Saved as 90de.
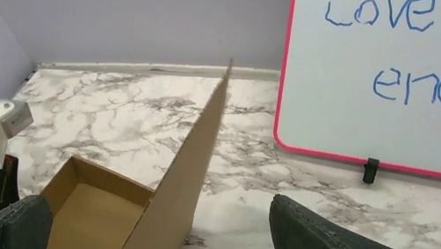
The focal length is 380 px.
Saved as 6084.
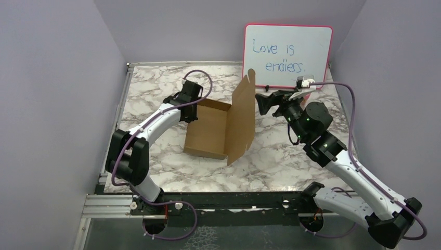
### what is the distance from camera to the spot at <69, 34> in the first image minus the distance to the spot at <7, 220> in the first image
708 mm.

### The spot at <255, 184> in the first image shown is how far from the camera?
545 mm.

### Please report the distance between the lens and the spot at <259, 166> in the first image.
565 mm.

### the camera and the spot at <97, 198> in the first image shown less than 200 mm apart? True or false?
False.

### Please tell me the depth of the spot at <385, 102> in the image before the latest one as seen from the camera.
498 mm.

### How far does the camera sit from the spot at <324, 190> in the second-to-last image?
521 mm.

